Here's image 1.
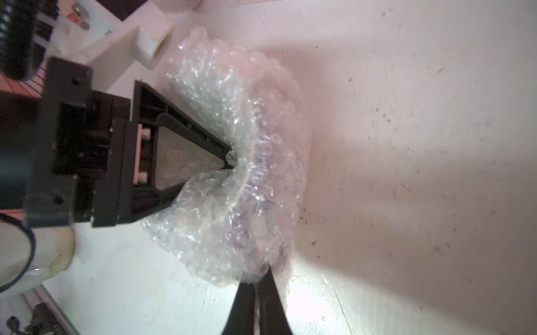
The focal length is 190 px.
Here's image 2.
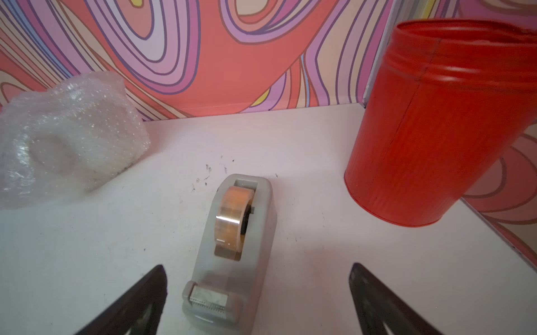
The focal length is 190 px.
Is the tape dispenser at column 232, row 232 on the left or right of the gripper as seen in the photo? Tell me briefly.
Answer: The answer is left.
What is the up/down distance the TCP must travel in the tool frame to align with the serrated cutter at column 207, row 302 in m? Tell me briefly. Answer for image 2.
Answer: I'd say 0.042 m down.
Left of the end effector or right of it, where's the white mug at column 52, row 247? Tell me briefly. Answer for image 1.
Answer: The answer is left.
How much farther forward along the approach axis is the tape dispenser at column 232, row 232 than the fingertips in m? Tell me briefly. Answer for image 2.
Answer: About 0.048 m.
